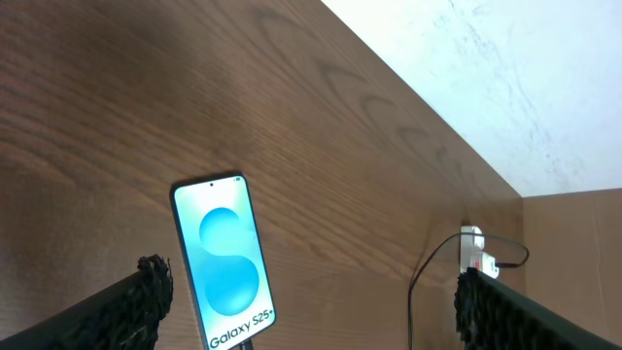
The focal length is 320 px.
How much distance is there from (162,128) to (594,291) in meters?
1.050

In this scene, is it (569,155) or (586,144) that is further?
(569,155)

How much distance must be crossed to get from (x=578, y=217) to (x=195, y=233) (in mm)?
1032

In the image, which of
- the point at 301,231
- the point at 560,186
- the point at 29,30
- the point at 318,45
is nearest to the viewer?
the point at 29,30

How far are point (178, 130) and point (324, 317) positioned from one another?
10.53 inches

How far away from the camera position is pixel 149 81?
280 mm

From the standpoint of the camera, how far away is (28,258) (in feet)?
0.691

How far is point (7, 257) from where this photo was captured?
0.669 feet

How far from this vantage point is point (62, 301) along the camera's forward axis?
0.719 feet

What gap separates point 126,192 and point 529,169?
3.033 ft

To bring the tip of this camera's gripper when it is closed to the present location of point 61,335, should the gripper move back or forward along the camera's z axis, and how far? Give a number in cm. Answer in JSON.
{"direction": "back", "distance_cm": 3.5}

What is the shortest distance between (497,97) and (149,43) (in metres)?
0.584

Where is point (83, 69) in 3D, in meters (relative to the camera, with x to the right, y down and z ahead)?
(-0.182, -0.084, 0.247)

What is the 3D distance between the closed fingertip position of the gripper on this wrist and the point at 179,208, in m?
0.215

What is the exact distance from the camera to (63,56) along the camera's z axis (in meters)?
0.239

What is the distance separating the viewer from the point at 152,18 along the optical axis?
0.289 meters

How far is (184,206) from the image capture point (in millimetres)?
278

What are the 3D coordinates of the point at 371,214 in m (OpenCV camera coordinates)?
(0.086, 0.057, 0.468)

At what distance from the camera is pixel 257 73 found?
14.22 inches

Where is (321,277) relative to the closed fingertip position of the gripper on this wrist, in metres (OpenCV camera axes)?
(0.010, 0.090, 0.289)

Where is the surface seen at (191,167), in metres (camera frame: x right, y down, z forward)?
(-0.114, -0.007, 0.295)

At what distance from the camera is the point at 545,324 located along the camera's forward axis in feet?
0.210

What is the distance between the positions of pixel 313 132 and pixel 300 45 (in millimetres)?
118

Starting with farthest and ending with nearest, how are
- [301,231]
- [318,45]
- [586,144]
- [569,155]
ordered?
[569,155] → [586,144] → [318,45] → [301,231]

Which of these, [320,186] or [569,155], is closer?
[320,186]

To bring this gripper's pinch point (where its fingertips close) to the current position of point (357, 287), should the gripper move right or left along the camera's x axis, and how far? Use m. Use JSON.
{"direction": "right", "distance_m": 0.060}

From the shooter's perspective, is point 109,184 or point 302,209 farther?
point 302,209
